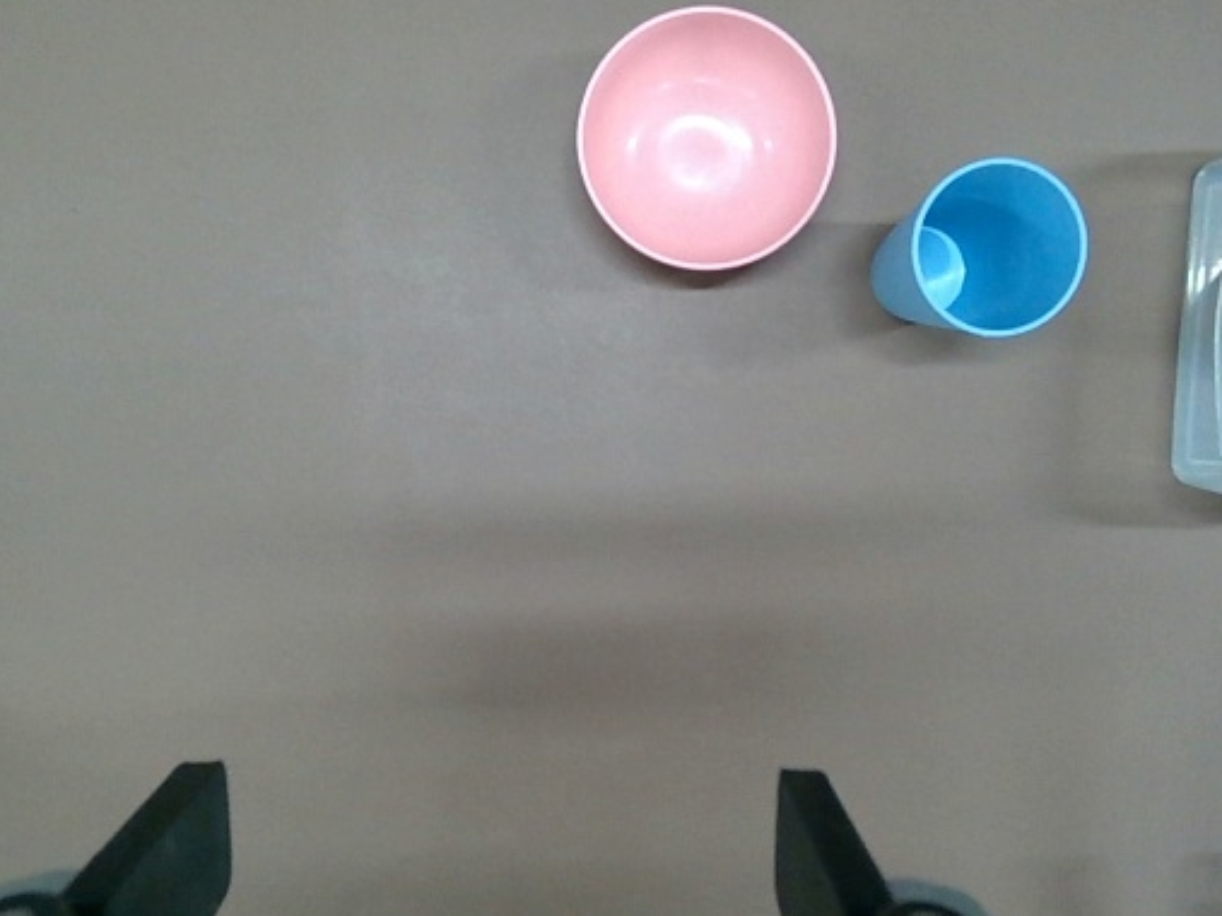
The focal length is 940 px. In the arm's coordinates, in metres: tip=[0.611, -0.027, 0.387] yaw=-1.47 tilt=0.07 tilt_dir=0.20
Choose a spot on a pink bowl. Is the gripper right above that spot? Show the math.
Pink bowl: at (707, 109)
Going straight down, the gripper lands at: (553, 522)
Gap right in the picture ≈ 0.090 m
Gap up in the picture ≈ 0.233 m
Picture right, in the arm's axes = (cos(yaw), sin(yaw)) = (cos(-1.47), sin(-1.47)) = (0.101, -0.995)
Picture up, in the arm's axes = (-sin(yaw), cos(yaw)) = (0.995, 0.101)
Move = gap right × picture right + gap up × picture up = 0.090 × (0.101, -0.995) + 0.233 × (0.995, 0.101) = (0.241, -0.066) m
New position = tip + move = (0.611, -0.027) + (0.241, -0.066) = (0.852, -0.093) m
Length of the move = √(0.241² + (-0.066)²) = 0.250 m
Lined up (within 0.02 m)? 0.250 ≥ 0.02, so no
